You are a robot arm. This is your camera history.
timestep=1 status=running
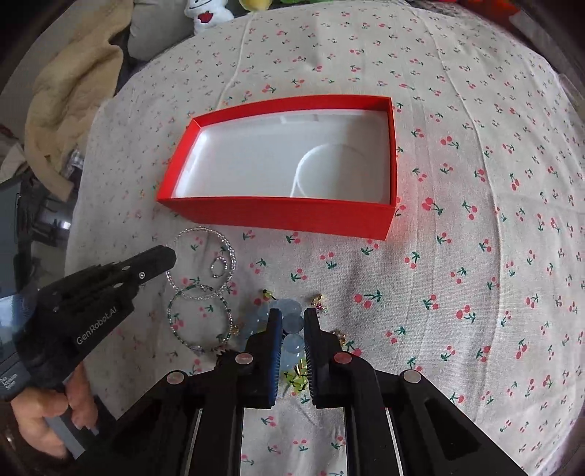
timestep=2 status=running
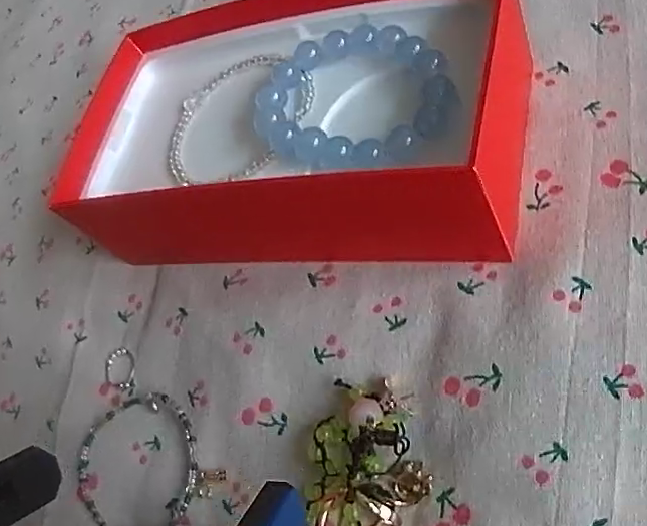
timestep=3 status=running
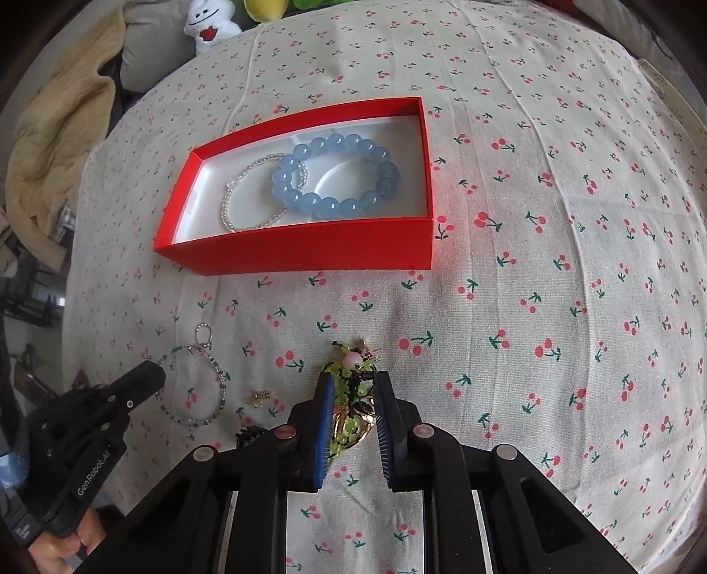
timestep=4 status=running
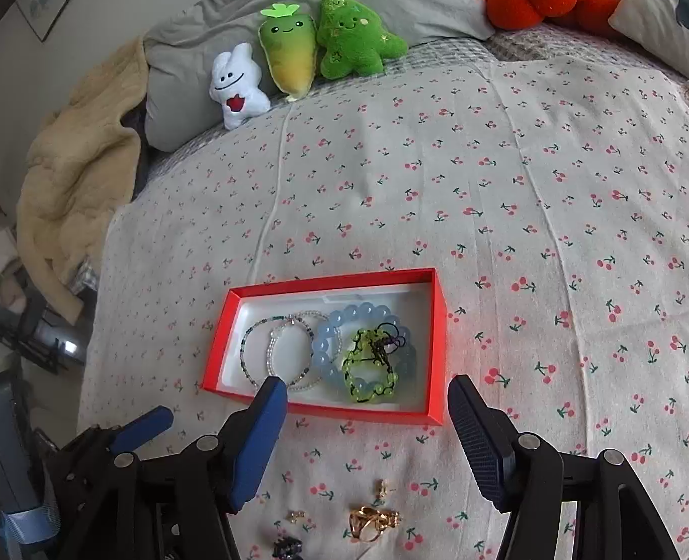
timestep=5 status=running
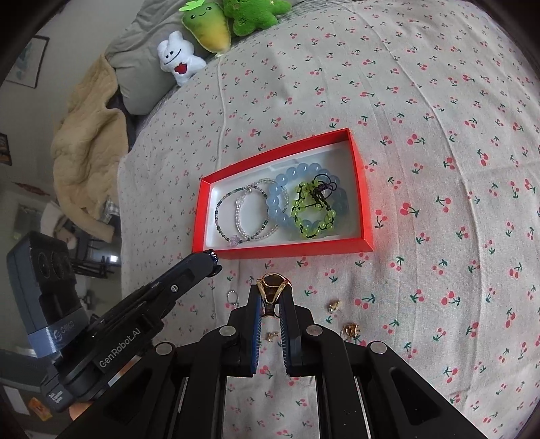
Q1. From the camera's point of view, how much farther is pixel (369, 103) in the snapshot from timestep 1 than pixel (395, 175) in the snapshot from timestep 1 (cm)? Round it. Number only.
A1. 2

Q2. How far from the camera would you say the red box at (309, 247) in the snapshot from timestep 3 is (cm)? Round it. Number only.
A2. 14

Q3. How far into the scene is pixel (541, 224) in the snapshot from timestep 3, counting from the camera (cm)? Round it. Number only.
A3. 14

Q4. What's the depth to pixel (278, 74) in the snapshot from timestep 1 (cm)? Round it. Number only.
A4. 21

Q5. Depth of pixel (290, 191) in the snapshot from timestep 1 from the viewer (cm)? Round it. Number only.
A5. 15

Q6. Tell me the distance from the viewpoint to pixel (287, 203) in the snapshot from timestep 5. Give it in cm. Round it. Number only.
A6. 18

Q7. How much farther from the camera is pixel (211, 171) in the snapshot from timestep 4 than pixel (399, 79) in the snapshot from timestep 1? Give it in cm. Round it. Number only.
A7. 28

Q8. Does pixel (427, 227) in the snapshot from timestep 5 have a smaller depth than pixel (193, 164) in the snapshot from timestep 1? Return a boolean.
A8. true

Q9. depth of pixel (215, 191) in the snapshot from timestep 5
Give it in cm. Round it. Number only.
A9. 24

